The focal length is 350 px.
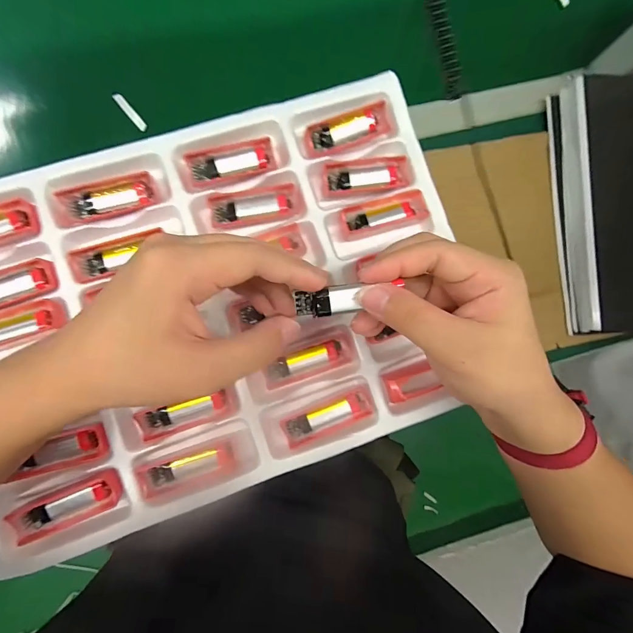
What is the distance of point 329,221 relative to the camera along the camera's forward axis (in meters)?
0.331

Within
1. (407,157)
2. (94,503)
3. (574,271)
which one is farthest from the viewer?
(574,271)

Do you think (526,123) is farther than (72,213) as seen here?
Yes

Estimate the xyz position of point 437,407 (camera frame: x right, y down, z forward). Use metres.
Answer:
(0.109, 0.082, 0.318)

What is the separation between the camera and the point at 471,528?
1194 mm

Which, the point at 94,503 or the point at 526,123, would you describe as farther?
the point at 526,123

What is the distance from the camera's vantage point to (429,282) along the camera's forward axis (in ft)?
0.763

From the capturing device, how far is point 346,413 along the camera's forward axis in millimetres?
311

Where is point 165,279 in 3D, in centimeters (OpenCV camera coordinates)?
(-6.9, -1.7, 16.1)

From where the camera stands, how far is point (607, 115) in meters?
0.398

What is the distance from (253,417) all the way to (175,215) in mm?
193

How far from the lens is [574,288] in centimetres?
40.6

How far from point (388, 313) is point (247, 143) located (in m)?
0.226

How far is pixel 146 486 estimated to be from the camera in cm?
29.2

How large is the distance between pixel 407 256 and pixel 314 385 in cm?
16.0

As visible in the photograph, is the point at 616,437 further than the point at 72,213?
Yes

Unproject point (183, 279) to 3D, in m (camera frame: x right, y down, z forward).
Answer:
(-0.061, -0.017, 0.162)

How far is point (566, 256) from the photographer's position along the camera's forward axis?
413 millimetres

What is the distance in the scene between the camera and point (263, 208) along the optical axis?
326 millimetres

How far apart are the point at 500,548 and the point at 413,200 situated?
998 millimetres

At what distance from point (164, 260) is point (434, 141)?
1.370 feet

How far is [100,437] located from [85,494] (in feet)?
0.153

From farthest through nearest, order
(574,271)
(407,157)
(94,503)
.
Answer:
(574,271)
(407,157)
(94,503)
